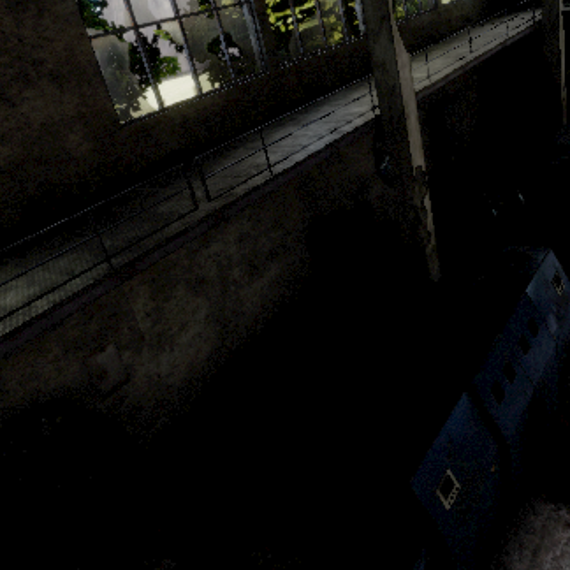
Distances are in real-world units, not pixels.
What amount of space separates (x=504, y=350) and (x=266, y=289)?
567 centimetres

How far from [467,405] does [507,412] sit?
662 mm

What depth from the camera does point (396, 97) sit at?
364 inches

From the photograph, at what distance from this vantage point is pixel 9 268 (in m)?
6.79

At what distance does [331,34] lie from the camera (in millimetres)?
20574

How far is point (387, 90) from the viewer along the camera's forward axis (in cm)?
926

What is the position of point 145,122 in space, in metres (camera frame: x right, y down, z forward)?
(-2.20, -2.61, 8.93)

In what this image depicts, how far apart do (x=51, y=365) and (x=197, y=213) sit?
3266 mm

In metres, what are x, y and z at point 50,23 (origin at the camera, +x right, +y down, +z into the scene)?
(-3.15, -3.55, 7.61)

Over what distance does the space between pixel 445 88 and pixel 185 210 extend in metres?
13.0

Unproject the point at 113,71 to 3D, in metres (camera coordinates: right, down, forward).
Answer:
(-7.18, -9.07, 23.69)

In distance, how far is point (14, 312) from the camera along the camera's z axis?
17.0 ft

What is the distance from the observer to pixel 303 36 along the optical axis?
794 inches

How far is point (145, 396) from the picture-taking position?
953 cm

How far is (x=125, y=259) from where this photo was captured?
20.0ft

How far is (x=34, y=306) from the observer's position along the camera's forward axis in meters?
5.51
